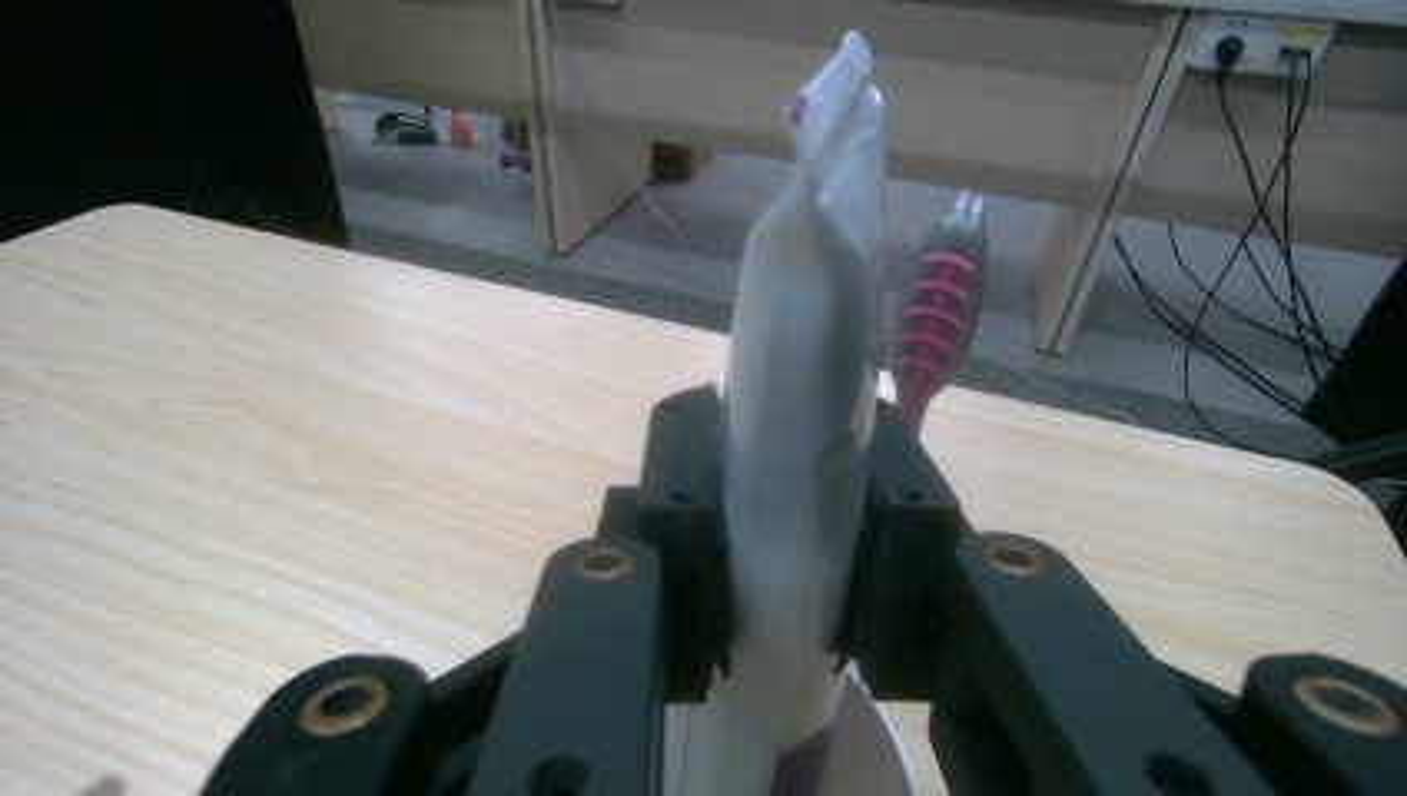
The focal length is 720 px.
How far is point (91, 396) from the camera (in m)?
0.355
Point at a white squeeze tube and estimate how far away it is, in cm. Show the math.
Position in the image: (798, 393)
Edge pixels: (726, 409), (871, 425)
Size in pixels = √((871 - 726)² + (425 - 409)²) = 146 px
Physical size ≈ 1.5 cm
Distance from the camera = focal length · physical size / size in pixels = 720 · 1.5 / 146 = 7.4 cm
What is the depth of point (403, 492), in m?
0.312
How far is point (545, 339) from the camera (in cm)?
40.8
